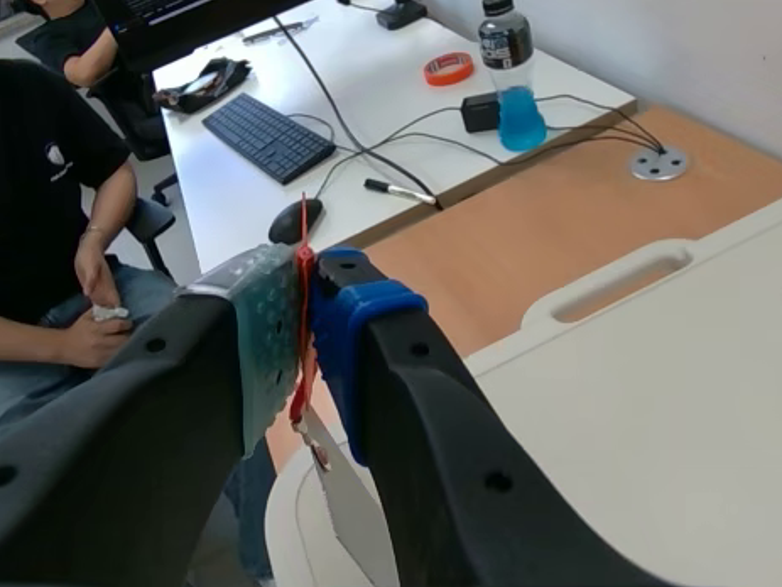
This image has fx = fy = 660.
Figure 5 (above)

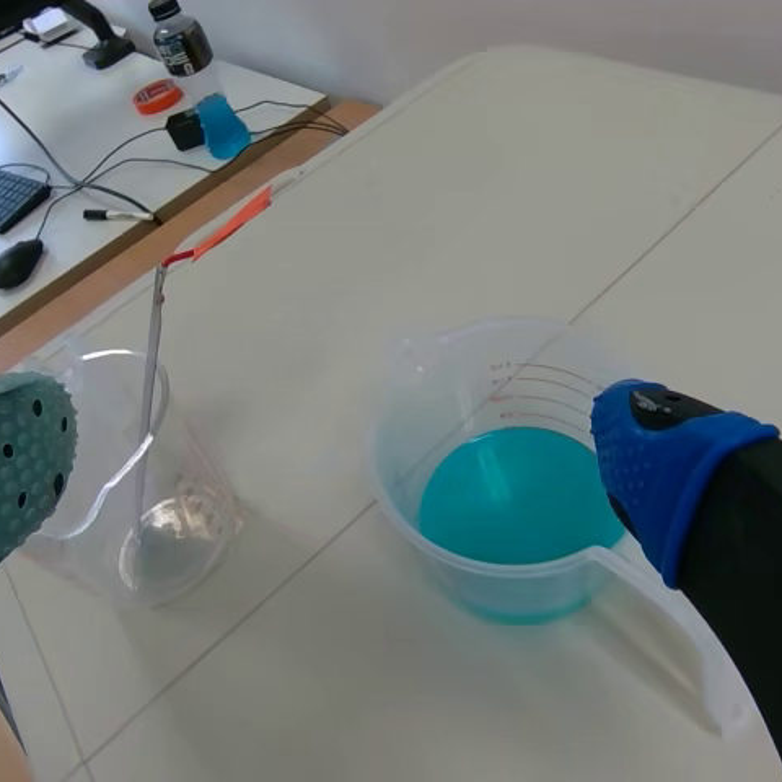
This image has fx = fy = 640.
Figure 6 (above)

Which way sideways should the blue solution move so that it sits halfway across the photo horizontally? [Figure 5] left
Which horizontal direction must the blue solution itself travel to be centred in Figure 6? right
